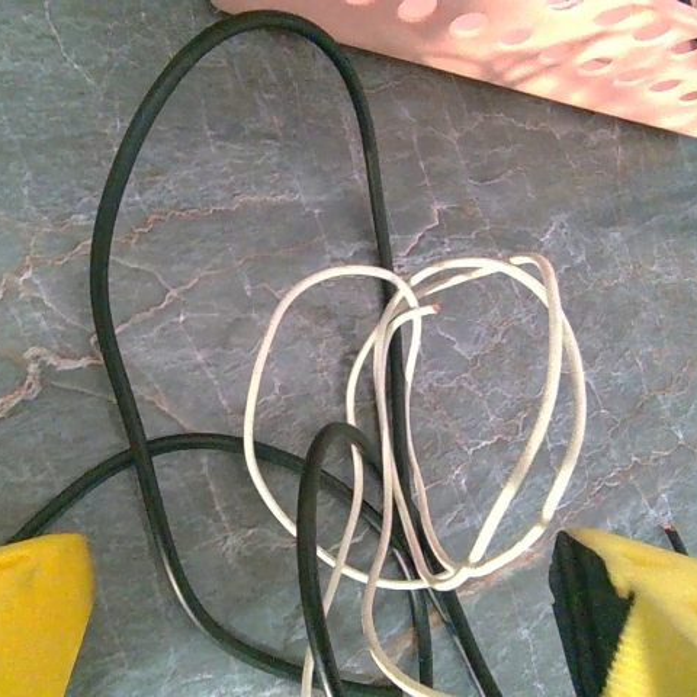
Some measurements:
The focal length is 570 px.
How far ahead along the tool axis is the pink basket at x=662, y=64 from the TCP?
roughly 10.2 cm
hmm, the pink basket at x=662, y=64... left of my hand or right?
right
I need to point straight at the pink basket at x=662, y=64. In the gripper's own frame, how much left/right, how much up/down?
9.2 cm to the right / 7.5 cm up
